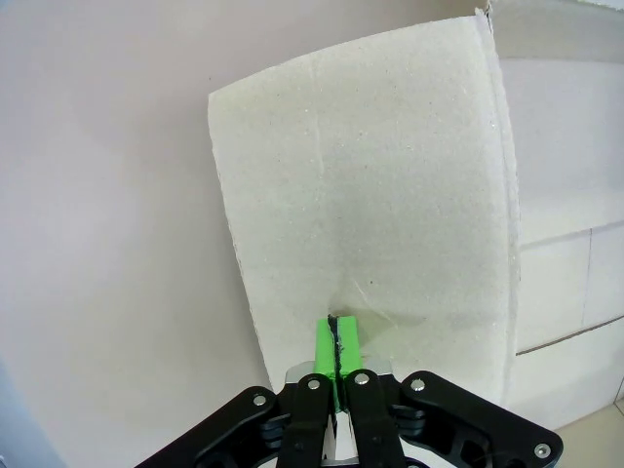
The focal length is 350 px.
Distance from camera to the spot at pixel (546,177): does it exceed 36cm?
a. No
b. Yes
a. No
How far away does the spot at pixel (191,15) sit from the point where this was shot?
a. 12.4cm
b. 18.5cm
b. 18.5cm
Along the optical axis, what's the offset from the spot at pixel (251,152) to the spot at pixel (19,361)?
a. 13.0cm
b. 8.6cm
a. 13.0cm
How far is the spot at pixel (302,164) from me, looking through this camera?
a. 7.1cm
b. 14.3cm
b. 14.3cm
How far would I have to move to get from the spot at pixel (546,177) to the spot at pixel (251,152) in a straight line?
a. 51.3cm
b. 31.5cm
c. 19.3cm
c. 19.3cm
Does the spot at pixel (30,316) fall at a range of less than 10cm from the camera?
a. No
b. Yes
a. No
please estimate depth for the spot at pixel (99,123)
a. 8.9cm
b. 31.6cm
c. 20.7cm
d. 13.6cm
c. 20.7cm
